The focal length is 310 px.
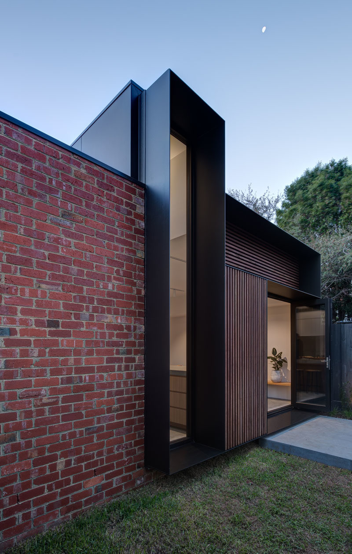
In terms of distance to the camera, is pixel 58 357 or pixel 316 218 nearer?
pixel 58 357

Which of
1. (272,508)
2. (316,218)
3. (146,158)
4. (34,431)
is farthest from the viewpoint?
(316,218)

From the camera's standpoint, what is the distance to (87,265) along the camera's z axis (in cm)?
256

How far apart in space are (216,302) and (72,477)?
6.71ft

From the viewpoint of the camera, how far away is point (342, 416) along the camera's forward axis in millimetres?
5723

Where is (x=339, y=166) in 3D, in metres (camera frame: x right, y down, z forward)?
(8.65, -5.86, 16.41)

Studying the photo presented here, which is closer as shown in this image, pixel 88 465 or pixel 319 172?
pixel 88 465

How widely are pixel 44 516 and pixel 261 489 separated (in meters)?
1.90

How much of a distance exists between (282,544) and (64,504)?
1549mm

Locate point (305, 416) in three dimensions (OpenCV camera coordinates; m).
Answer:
(2.30, 2.48, 5.49)

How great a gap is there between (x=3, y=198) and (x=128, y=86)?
6.90 feet

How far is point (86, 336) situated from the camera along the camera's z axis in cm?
249

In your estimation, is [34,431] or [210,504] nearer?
[34,431]

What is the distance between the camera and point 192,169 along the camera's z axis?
379cm

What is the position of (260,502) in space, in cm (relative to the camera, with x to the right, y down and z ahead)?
(72, 194, 265)

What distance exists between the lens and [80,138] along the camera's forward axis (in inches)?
182

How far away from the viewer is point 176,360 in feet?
12.1

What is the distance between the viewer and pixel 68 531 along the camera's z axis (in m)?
2.11

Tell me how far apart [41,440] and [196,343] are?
6.19 feet

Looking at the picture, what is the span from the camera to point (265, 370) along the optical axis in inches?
172

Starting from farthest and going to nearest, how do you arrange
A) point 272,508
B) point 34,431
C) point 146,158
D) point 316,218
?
point 316,218 > point 146,158 > point 272,508 > point 34,431

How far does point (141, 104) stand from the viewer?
3361mm

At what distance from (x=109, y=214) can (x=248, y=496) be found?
2.81 metres
